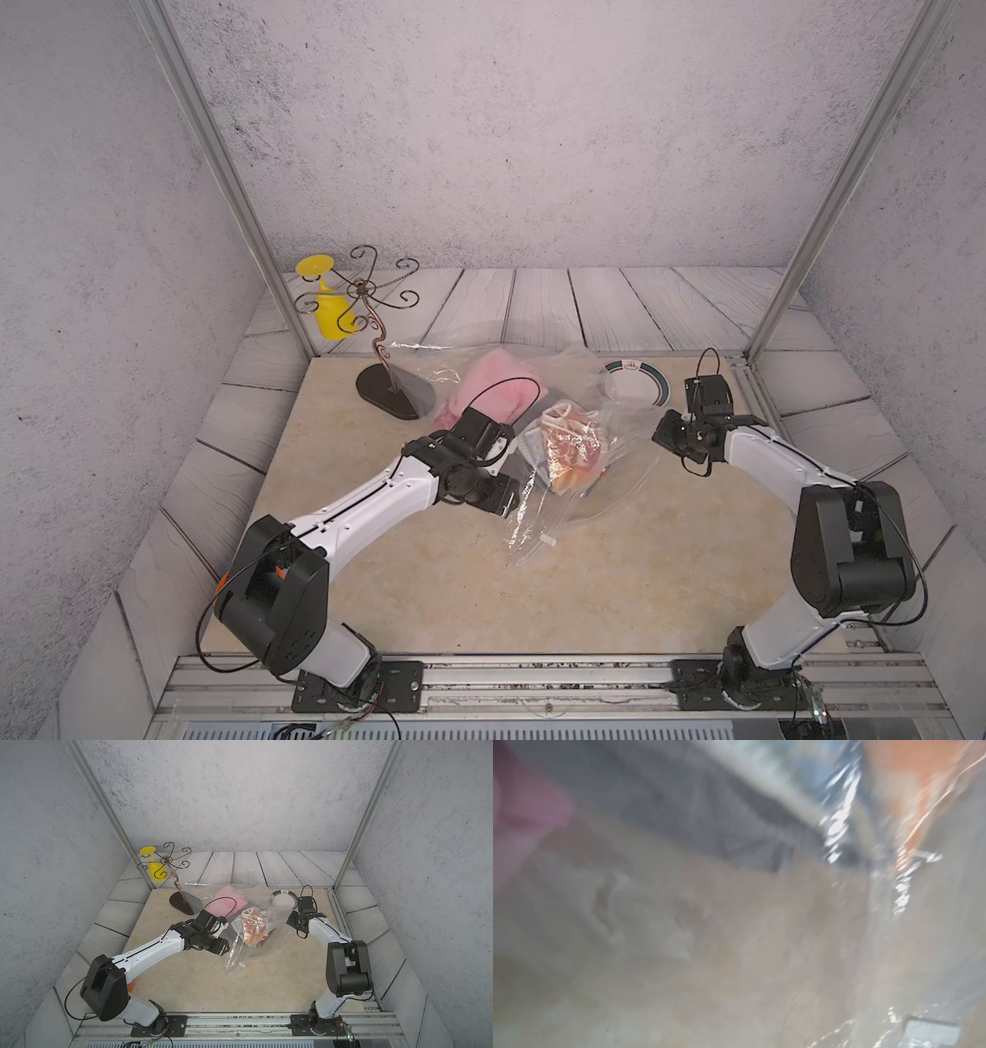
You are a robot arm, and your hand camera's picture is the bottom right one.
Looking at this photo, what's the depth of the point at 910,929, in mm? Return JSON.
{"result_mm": 201}
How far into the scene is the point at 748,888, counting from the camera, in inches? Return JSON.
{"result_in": 7.3}
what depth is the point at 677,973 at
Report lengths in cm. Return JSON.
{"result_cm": 18.4}
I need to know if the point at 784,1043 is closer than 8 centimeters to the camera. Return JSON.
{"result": false}
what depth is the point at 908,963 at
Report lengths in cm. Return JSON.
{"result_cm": 20.0}
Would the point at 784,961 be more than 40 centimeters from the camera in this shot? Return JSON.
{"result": false}
